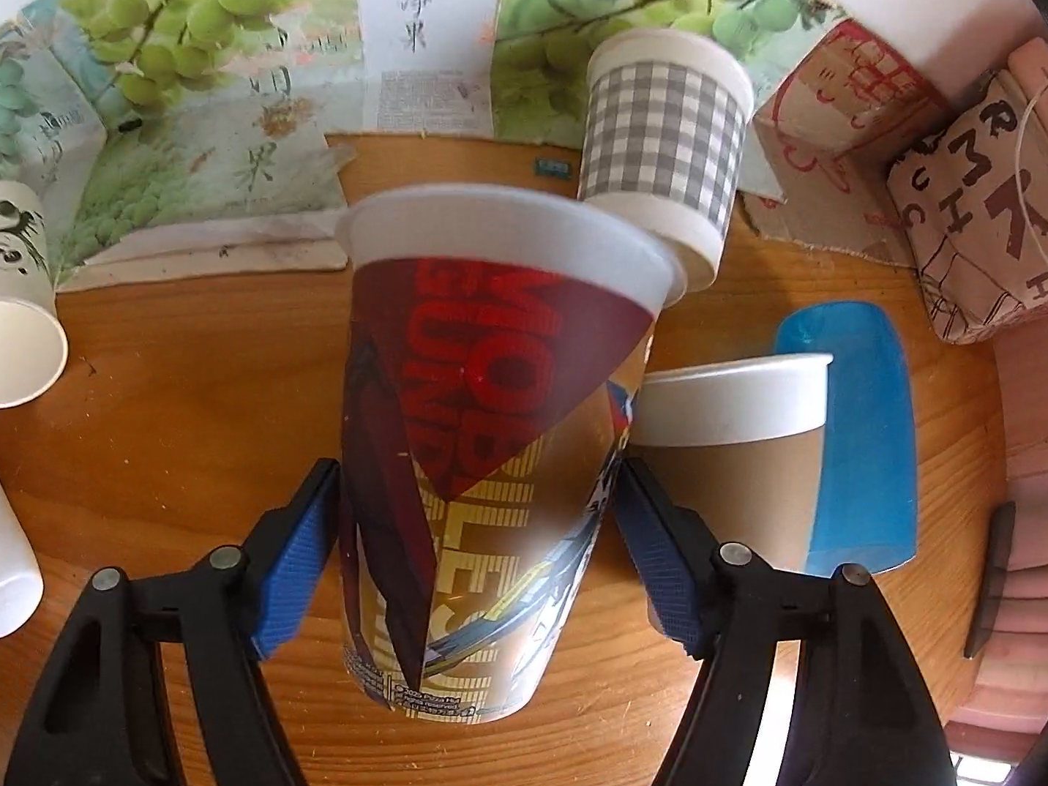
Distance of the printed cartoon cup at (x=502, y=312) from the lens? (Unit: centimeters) 7.5 centimeters.
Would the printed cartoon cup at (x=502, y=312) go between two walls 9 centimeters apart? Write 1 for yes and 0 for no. 1
